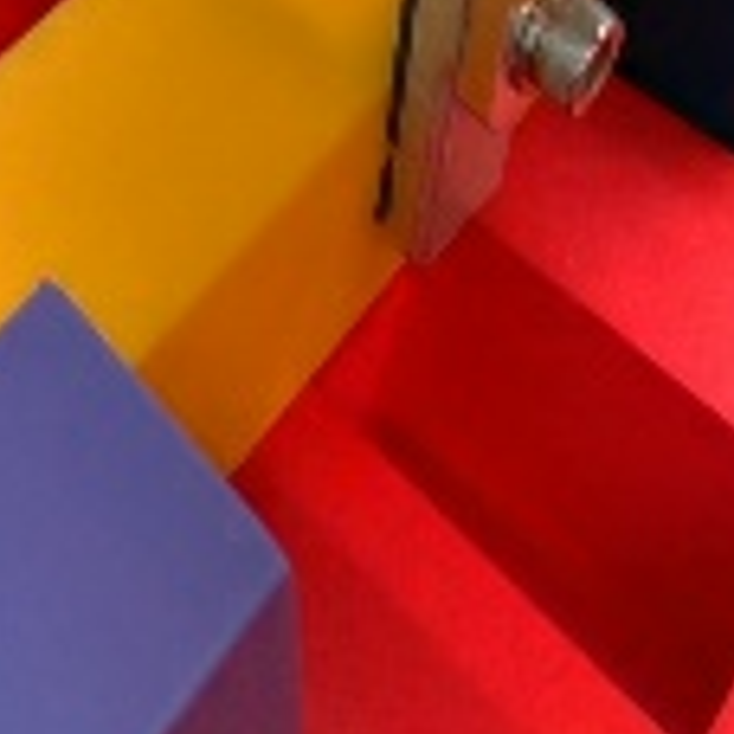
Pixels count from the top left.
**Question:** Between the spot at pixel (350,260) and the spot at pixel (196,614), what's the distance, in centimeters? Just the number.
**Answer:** 6.3

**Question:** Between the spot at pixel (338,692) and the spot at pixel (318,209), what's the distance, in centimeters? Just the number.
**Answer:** 4.5

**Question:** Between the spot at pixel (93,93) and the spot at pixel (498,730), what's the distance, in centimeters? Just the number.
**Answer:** 7.6

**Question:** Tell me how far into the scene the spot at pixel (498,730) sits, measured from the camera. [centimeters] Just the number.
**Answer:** 12.6

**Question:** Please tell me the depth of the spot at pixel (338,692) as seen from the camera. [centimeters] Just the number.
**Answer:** 12.8

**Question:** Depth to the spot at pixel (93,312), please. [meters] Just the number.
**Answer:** 0.104

